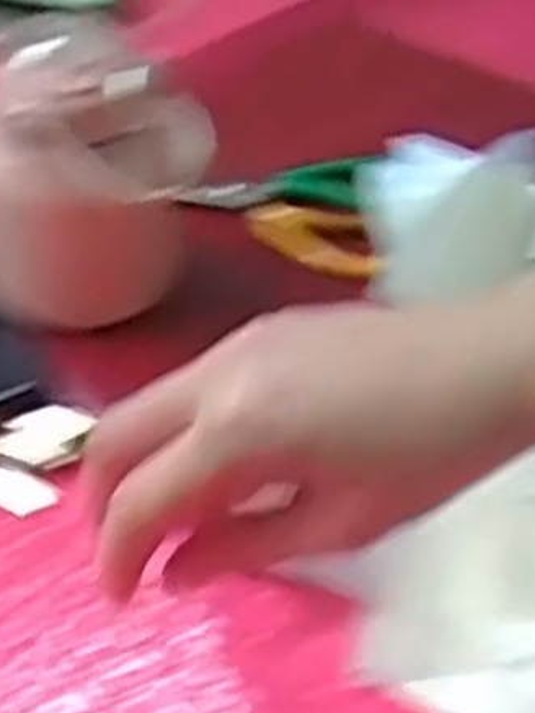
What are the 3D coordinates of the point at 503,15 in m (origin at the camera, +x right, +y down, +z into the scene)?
(0.173, -0.250, 0.918)

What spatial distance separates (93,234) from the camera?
1.835ft

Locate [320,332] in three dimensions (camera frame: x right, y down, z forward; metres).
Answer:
(0.014, -0.006, 0.320)

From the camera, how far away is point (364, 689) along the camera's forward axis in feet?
1.499

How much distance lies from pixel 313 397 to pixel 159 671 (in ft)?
0.656

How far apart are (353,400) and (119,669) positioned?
8.24 inches

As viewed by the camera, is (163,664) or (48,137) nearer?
(163,664)

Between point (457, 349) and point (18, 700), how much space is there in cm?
24.3

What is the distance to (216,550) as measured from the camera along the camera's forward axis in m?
0.325

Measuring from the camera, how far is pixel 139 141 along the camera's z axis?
55.8 cm

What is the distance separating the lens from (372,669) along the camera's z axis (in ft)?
1.520

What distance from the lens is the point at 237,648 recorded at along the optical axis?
47.0 centimetres

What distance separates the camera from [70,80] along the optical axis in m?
0.535

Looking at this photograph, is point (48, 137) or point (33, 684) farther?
point (48, 137)

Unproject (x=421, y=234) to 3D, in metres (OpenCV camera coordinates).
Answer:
(0.079, -0.063, 0.641)

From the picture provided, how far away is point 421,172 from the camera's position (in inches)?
26.16

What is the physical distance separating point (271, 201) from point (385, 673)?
0.301 m

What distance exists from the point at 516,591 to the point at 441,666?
0.046 metres

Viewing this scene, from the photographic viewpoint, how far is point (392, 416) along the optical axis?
0.306 metres

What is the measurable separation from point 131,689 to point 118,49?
289 mm
